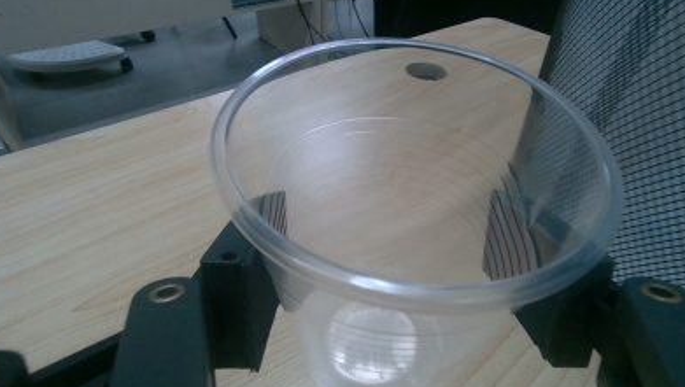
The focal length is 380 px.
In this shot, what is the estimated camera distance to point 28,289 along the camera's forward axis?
0.219 metres

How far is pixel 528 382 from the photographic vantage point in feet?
0.622

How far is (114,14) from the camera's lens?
1.186 meters

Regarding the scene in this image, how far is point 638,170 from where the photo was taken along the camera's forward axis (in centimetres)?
15.8

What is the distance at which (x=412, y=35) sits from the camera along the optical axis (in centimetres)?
146.0

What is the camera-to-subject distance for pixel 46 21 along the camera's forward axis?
3.636 ft

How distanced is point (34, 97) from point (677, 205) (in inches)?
78.04

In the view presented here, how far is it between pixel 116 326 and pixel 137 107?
1527 mm

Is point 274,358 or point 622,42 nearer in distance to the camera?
point 622,42

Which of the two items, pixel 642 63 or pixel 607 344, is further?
pixel 642 63

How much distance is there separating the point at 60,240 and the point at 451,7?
4.568ft

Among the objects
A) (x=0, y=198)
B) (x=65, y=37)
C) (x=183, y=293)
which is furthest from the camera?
(x=65, y=37)

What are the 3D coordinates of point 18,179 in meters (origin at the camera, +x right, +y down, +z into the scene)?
(-0.242, -0.010, 0.286)

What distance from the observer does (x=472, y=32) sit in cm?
56.2

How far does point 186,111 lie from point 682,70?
35.6 centimetres

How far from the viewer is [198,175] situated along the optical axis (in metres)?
0.297

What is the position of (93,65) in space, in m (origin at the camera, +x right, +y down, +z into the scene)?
(-1.038, -0.534, 1.600)
